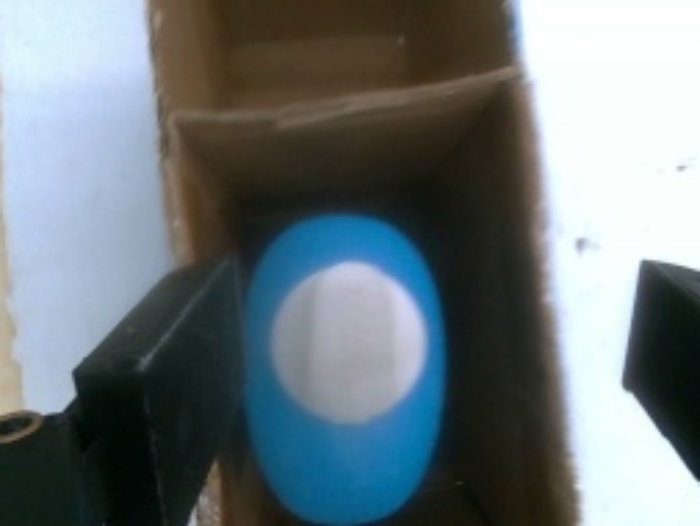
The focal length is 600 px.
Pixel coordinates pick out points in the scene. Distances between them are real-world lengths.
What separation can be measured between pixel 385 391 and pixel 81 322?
22.1 centimetres

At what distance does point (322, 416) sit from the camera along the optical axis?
159 millimetres

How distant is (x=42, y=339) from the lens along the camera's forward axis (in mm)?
321

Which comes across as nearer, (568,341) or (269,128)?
(269,128)

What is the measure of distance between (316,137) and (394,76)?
0.556 ft

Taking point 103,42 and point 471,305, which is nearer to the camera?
point 471,305

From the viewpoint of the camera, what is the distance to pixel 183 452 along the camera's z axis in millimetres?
81

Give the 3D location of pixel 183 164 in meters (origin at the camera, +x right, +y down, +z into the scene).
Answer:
(-0.044, -0.026, 0.164)

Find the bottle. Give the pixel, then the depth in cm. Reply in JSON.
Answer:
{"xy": [344, 472], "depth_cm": 15.9}

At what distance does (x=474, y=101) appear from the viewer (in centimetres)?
17.6

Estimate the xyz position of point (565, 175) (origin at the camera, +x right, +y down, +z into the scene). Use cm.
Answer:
(12.1, -4.9, 33.2)

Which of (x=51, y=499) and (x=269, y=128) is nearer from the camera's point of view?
(x=51, y=499)

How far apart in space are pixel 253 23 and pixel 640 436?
29.9 cm

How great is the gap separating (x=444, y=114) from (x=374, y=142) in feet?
0.09

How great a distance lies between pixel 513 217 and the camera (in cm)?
17.5

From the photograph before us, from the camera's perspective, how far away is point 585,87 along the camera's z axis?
33.8 cm

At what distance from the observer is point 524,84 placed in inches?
6.50

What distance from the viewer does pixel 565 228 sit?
32.9cm

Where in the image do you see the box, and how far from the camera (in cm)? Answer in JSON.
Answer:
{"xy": [510, 361], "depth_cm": 18.5}

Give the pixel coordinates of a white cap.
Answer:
(350, 344)
